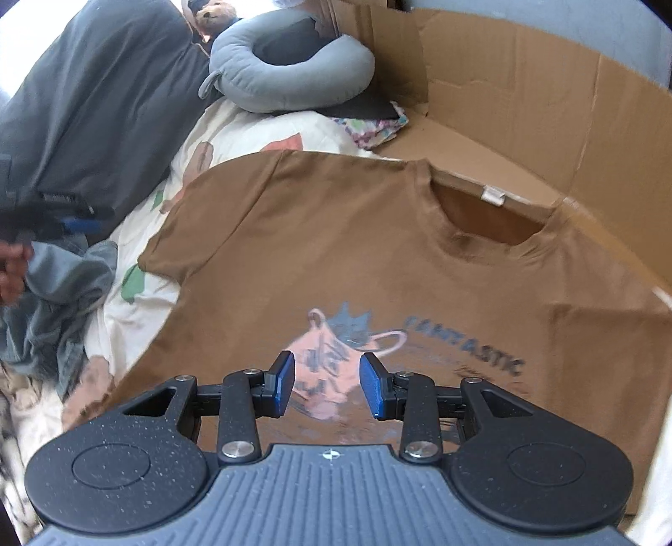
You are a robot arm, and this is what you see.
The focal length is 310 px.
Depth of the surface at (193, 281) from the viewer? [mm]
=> Roughly 357 millimetres.
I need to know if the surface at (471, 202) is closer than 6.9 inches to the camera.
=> no
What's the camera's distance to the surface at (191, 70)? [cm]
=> 43.2 centimetres from the camera.
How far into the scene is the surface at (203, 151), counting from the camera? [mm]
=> Somewhere near 469 millimetres.
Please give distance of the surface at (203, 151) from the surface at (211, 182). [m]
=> Around 0.088 metres, point to point.
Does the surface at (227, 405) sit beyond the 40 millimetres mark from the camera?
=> yes
